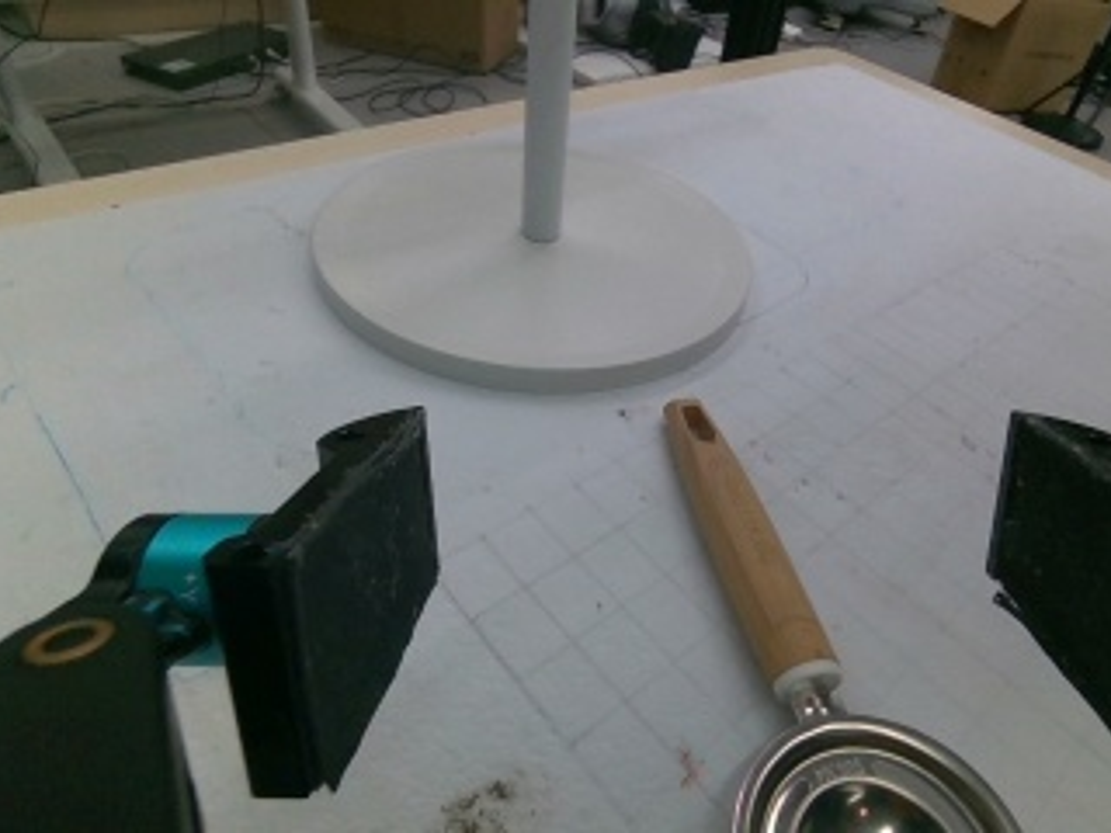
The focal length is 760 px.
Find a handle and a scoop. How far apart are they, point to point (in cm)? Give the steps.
Handle: pixel (789, 647), depth ≈ 21.0 cm
Scoop: pixel (852, 772), depth ≈ 19.6 cm
Gap across the image ≈ 3.2 cm
Depth gap = 21.0 - 19.6 = 1.4 cm
Total distance = sqrt(gap across the image^2 + depth gap^2) = sqrt(3.2^2 + 1.4^2) = 3.5 cm
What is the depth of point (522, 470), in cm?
27.0
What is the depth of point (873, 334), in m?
0.365
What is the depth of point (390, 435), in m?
0.090
